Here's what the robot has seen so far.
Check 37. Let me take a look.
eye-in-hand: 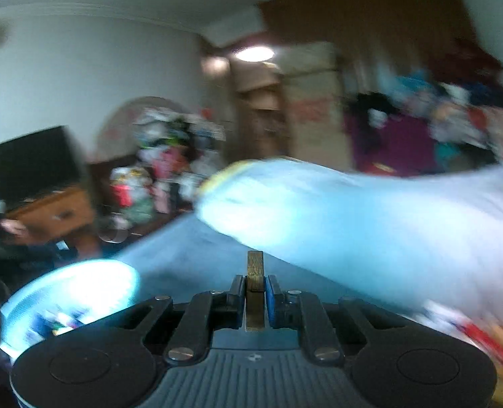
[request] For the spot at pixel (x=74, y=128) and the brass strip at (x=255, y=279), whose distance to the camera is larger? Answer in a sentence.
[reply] When the spot at pixel (x=74, y=128) and the brass strip at (x=255, y=279) are compared by camera distance, the farther is the spot at pixel (x=74, y=128).
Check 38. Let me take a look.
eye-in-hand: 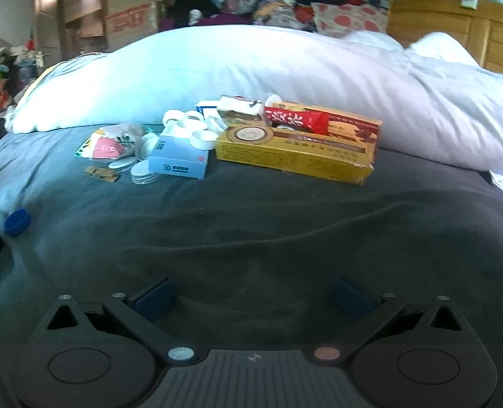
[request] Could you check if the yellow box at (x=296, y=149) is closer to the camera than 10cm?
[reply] nope
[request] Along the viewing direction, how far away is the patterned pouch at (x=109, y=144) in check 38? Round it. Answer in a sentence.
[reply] The estimated depth of the patterned pouch at (x=109, y=144) in check 38 from the camera is 25cm.
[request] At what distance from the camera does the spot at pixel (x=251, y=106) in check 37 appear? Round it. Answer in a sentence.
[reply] Along the camera's viewing axis, the spot at pixel (x=251, y=106) in check 37 is 321cm out.
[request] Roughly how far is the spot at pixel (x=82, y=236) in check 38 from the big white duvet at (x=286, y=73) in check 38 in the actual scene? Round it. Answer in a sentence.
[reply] The distance of the spot at pixel (x=82, y=236) in check 38 from the big white duvet at (x=286, y=73) in check 38 is about 33cm.
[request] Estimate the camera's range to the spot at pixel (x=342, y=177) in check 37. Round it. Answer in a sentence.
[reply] The spot at pixel (x=342, y=177) in check 37 lies at roughly 88cm from the camera.
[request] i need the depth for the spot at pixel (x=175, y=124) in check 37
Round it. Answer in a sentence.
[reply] The distance from the camera to the spot at pixel (x=175, y=124) in check 37 is 216cm.
